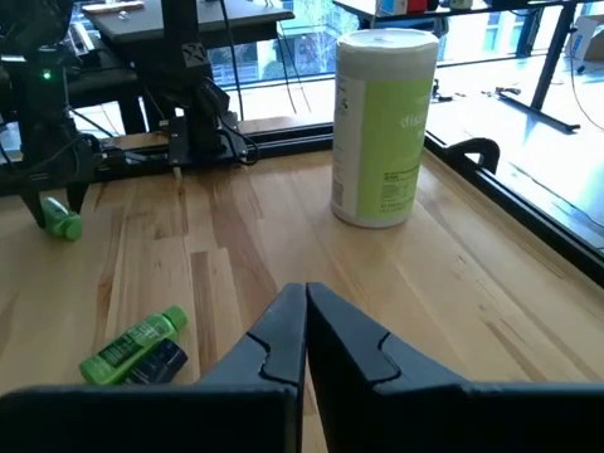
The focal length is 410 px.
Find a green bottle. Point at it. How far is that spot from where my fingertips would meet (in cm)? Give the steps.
Where the fingertips would meet: pixel (310, 294), depth ≈ 10.9 cm
Green bottle: pixel (63, 220), depth ≈ 51.0 cm
Ahead = object depth - fingertip depth = 51.0 - 10.9 = 40.1 cm
Right of the fingertips ≈ -27.3 cm
Down from the fingertips ≈ -2.4 cm
Distance = √(ahead² + right² + down²) = √(40.1² + (-27.3)² + (-2.4)²) = 48.6 cm
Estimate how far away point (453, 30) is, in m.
3.459
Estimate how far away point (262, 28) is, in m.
1.041
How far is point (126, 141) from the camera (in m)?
0.750
